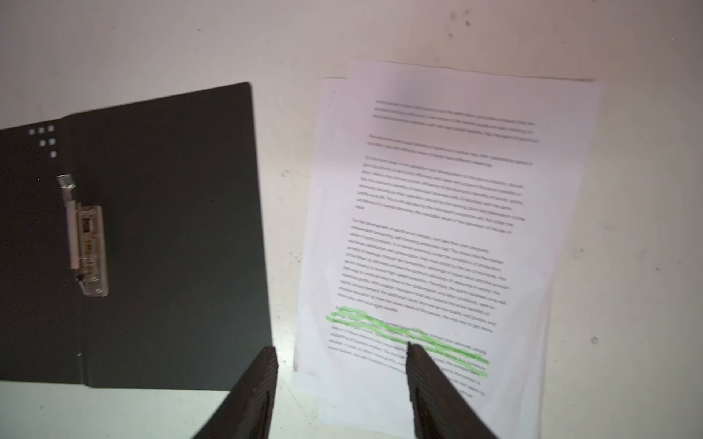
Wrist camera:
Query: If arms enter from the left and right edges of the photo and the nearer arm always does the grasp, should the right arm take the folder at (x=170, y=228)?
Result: no
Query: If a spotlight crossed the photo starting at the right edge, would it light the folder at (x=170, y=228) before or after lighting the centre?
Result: after
